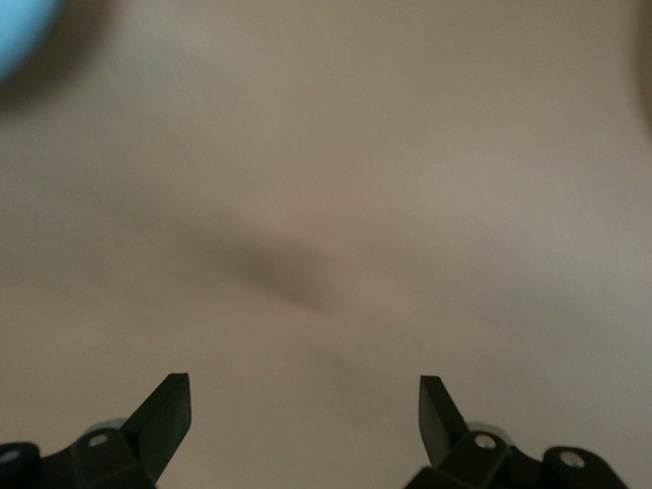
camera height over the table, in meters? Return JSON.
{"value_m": 0.220}
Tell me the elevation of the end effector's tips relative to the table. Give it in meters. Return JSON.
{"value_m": 0.074}
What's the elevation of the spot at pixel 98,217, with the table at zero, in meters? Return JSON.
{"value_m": 0.000}
